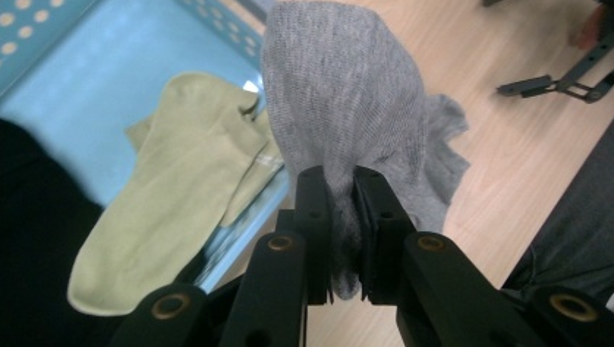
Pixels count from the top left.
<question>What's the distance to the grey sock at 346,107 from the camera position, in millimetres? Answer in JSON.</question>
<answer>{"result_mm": 116}</answer>
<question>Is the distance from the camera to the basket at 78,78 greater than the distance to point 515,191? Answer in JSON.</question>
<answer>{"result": false}</answer>
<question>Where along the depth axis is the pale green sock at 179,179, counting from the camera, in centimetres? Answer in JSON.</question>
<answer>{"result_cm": 23.8}</answer>
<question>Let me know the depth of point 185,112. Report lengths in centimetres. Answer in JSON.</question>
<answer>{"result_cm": 24.2}</answer>
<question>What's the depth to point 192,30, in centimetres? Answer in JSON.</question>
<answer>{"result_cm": 25.1}</answer>
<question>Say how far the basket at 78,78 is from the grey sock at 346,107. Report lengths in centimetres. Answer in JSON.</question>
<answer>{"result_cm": 22.8}</answer>
